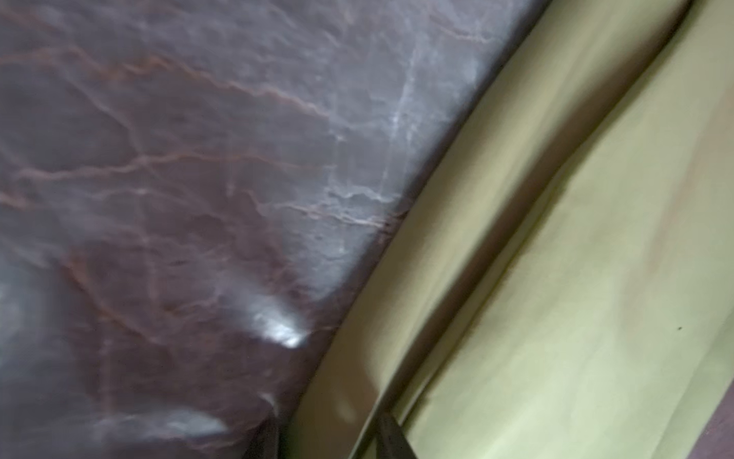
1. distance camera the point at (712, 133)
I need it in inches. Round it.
6
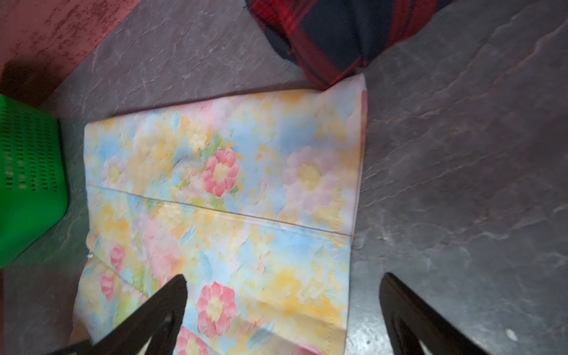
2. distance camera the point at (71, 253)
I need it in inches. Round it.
13
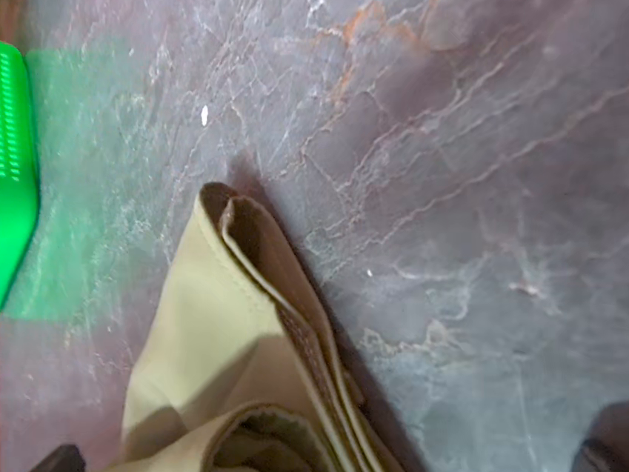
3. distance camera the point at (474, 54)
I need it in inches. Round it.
4
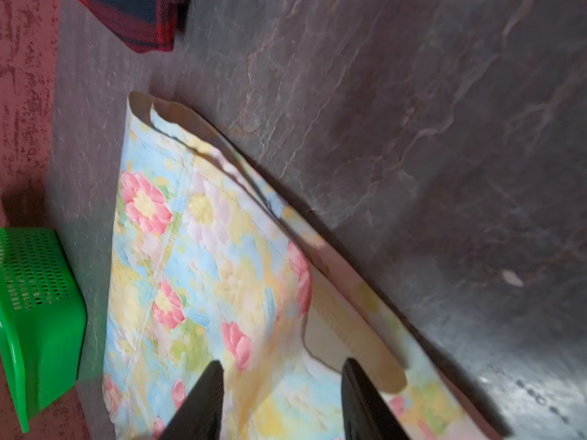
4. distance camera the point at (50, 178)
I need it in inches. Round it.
18
